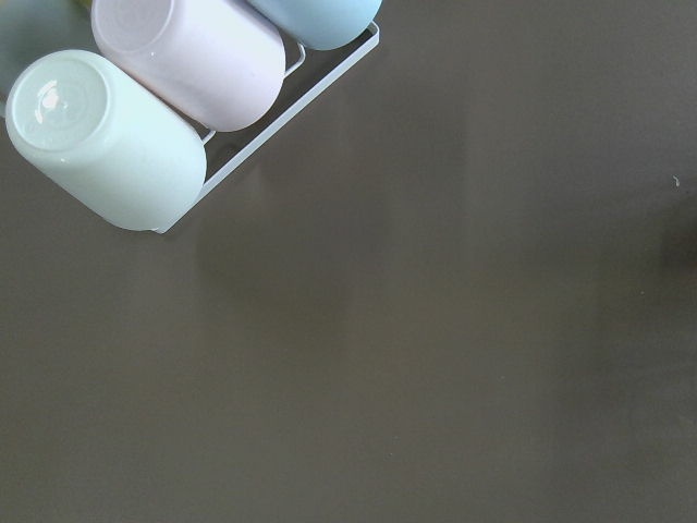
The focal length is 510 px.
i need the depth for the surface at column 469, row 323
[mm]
Approx. 368 millimeters.
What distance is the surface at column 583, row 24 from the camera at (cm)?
Approx. 39.4 centimeters.
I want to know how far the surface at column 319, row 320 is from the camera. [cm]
Approx. 37.4 centimeters.
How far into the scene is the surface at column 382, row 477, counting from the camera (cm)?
Approx. 35.7 centimeters.
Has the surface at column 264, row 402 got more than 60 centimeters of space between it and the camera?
No.
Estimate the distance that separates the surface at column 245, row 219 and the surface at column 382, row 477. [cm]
Approx. 21.3 centimeters.
